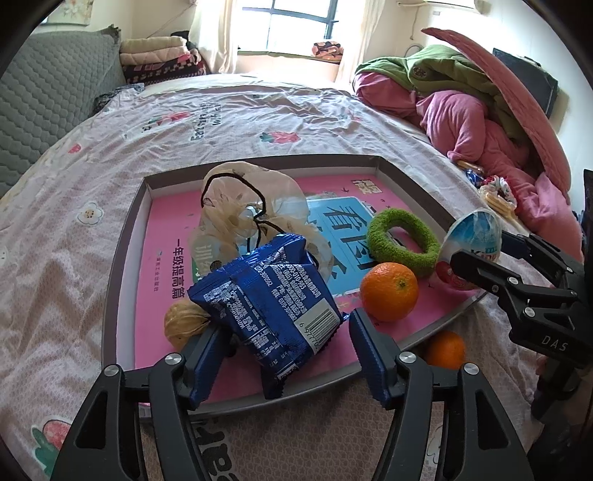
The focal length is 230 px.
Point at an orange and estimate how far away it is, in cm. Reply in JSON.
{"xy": [390, 286], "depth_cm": 12.9}
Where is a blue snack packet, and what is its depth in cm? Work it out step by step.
Position in the image: (270, 294)
Endpoints: (239, 257), (314, 354)
Span in pixels = √((314 − 239)² + (354 − 257)²) = 123 px
Physical span ≈ 5.9 cm
Depth = focal length × physical span / span in pixels = 230 × 5.9 / 123 = 11.0 cm
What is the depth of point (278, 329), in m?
0.10
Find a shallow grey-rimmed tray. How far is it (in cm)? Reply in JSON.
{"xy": [120, 306], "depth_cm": 11.5}
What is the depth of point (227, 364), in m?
0.12
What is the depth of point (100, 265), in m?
0.15
